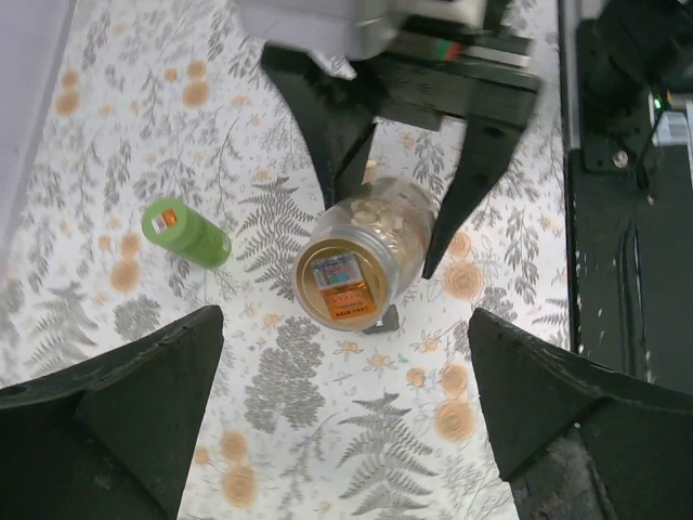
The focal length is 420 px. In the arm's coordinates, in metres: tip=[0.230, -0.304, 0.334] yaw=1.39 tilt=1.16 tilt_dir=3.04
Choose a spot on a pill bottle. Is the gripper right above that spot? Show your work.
Pill bottle: pixel (362, 257)
Spot straight below the gripper: (348, 323)
Offset right in the picture ~ 0.007 m
Offset up in the picture ~ 0.022 m
Picture right, in the arm's axes = (cos(yaw), sin(yaw)) = (cos(1.39), sin(1.39)) = (0.180, 0.984)
Picture up, in the arm's axes = (-sin(yaw), cos(yaw)) = (-0.984, 0.180)
Move = offset right * picture right + offset up * picture up = 0.007 * (0.180, 0.984) + 0.022 * (-0.984, 0.180) = (-0.020, 0.011) m
Goal = tip + move = (0.230, -0.304) + (-0.020, 0.011) = (0.210, -0.293) m
Distance to move = sqrt((-0.020)**2 + 0.011**2) = 0.023 m
Lined up (within 0.02 m)? 0.023 >= 0.02, so no
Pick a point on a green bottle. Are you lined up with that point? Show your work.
Green bottle: pixel (171, 224)
Spot straight below the gripper: (348, 323)
Offset right in the picture ~ -0.210 m
Offset up in the picture ~ 0.127 m
Picture right, in the arm's axes = (cos(yaw), sin(yaw)) = (cos(1.39), sin(1.39)) = (0.180, 0.984)
Picture up, in the arm's axes = (-sin(yaw), cos(yaw)) = (-0.984, 0.180)
Move = offset right * picture right + offset up * picture up = -0.210 * (0.180, 0.984) + 0.127 * (-0.984, 0.180) = (-0.163, -0.184) m
Goal = tip + move = (0.230, -0.304) + (-0.163, -0.184) = (0.067, -0.488) m
Distance to move = sqrt((-0.163)**2 + (-0.184)**2) = 0.246 m
Lined up (within 0.02 m)? 0.246 >= 0.02, so no
